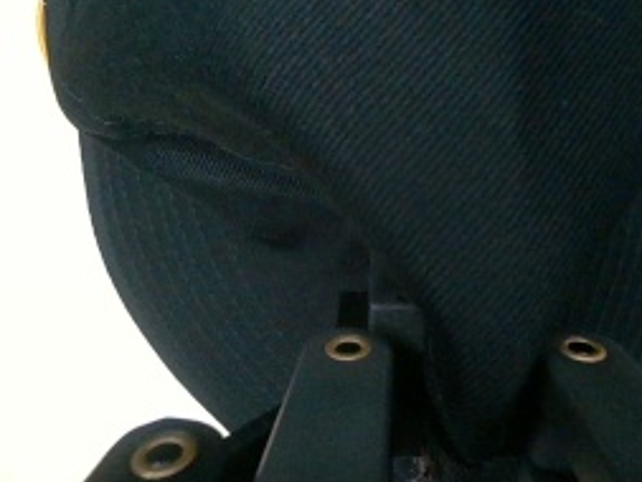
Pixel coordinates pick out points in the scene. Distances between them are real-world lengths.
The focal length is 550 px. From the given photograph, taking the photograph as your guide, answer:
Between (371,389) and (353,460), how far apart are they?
0.01m

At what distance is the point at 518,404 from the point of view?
0.08m

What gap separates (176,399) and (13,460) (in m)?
0.11

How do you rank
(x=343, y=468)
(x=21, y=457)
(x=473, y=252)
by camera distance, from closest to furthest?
(x=343, y=468) < (x=473, y=252) < (x=21, y=457)

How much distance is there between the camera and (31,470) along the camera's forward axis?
1.238ft

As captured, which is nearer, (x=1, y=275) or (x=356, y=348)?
(x=356, y=348)

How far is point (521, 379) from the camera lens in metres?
0.08

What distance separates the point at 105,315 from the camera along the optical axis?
391 millimetres

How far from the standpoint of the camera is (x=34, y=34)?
0.42 m

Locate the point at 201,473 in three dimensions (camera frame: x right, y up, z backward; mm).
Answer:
(-12, -24, -59)

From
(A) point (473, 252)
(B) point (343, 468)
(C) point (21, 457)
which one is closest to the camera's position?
(B) point (343, 468)

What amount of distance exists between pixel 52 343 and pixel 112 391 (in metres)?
0.05

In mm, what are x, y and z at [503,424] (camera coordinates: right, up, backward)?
(28, -28, -81)

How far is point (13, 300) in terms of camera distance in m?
0.39

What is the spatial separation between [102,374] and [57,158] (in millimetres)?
154

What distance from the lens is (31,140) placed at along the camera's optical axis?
407mm

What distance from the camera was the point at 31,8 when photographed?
420 millimetres

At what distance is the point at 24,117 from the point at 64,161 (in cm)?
4.2

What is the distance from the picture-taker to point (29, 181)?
1.323ft

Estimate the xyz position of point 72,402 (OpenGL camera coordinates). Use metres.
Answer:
(-0.163, -0.107, -0.384)

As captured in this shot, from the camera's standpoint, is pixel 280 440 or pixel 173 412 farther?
pixel 173 412

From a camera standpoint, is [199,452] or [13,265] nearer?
[199,452]

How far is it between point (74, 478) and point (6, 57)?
29.6 cm
